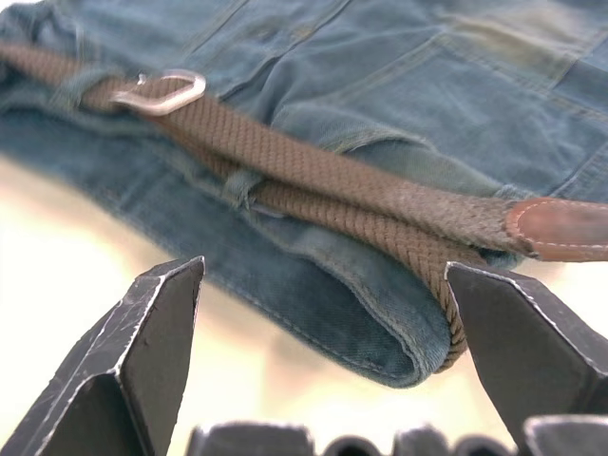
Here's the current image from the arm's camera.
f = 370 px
Pixel (589, 43) is at a depth of 30.1 cm.
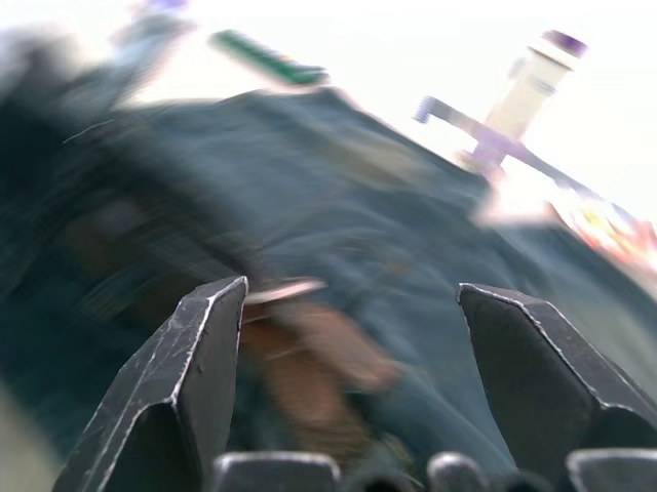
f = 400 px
Pixel (360, 265) is at a depth of 25.6 cm.
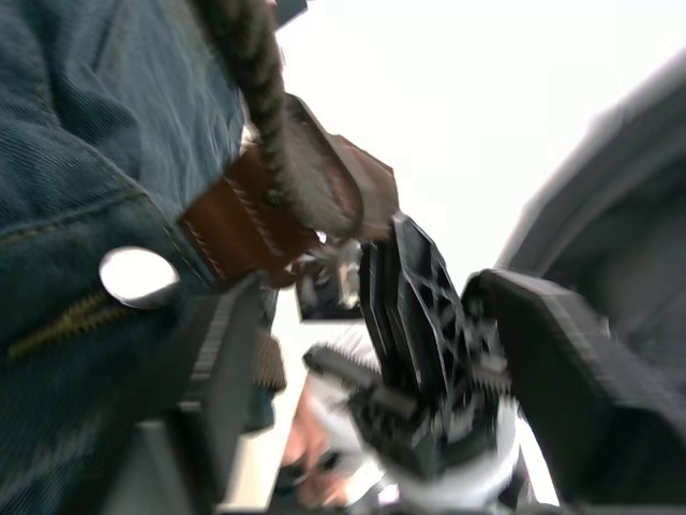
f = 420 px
Pixel (184, 50) is at a depth of 27.4 cm.
